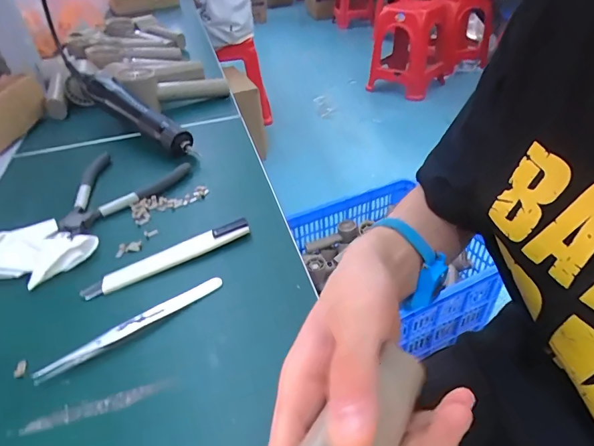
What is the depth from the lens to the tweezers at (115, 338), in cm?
27.3
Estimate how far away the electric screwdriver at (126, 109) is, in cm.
51.1
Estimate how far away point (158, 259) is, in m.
0.320
